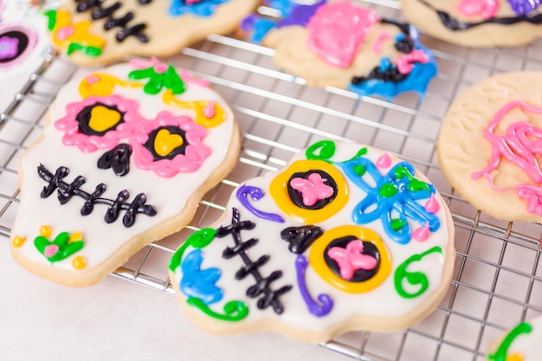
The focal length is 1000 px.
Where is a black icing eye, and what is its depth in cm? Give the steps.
Location: (348, 256)
Opposite edges: (325, 249), (378, 267)
Span in the image = √((378 - 325)² + (267 - 249)²) = 56 px
Physical span ≈ 1.9 cm
Distance = focal length · physical span / span in the image = 1000 · 1.9 / 56 = 33.9 cm
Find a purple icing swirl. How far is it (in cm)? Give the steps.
Location: (306, 294)
Opposite edges: (295, 259), (324, 315)
Span in the image = √((324 - 295)² + (315 - 259)²) = 63 px
Physical span ≈ 2.1 cm
Distance = focal length · physical span / span in the image = 1000 · 2.1 / 63 = 33.3 cm
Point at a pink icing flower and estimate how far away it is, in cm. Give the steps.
Location: (108, 136)
Opposite edges: (59, 130), (138, 112)
Span in the image = √((138 - 59)² + (130 - 112)²) = 81 px
Physical span ≈ 3.2 cm
Distance = focal length · physical span / span in the image = 1000 · 3.2 / 81 = 39.5 cm
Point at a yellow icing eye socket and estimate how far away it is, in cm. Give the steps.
Location: (334, 267)
Opposite edges: (310, 249), (390, 268)
Span in the image = √((390 - 310)² + (268 - 249)²) = 82 px
Physical span ≈ 2.9 cm
Distance = focal length · physical span / span in the image = 1000 · 2.9 / 82 = 35.4 cm
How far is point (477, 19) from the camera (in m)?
0.42
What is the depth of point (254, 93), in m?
0.42
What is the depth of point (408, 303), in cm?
33.9
